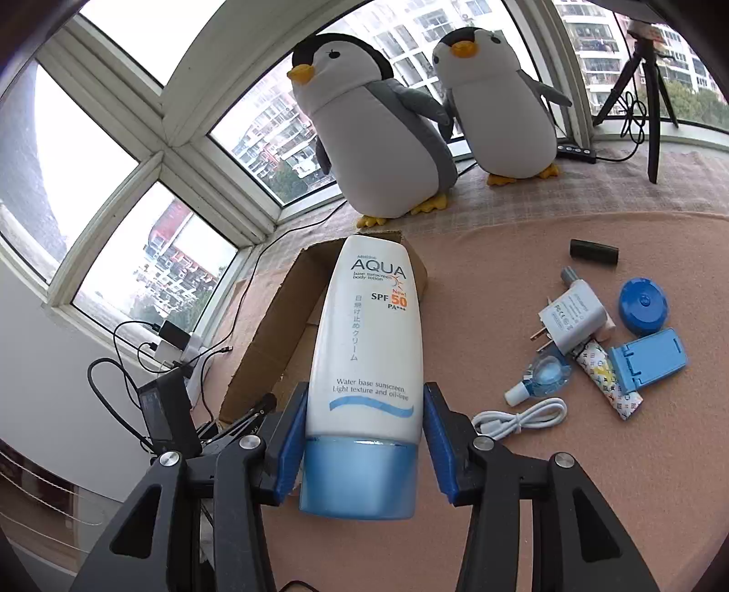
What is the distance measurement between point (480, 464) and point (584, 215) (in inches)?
11.54

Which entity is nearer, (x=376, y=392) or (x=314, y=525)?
(x=376, y=392)

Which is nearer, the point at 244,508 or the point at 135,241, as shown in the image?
the point at 244,508

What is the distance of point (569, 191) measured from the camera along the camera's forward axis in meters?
0.250

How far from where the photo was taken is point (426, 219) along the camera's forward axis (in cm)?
36.6

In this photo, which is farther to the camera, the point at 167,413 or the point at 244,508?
the point at 167,413

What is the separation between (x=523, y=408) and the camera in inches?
7.20

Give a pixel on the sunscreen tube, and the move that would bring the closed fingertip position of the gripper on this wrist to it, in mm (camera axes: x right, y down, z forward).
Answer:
(367,347), offset (-1, -25, -21)

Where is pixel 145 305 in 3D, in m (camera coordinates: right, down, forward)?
(-0.503, -0.026, 0.496)

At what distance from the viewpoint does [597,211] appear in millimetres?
216

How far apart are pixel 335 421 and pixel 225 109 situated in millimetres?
604

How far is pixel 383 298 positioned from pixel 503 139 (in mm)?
290

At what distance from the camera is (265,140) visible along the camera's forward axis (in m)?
0.493

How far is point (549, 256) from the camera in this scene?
23.1 centimetres

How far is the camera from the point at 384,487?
0.083 meters

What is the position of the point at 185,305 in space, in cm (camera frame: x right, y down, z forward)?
(-43.3, -2.7, 57.4)

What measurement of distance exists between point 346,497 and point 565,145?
1.524ft

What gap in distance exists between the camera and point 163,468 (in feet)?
0.190

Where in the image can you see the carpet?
(592, 455)
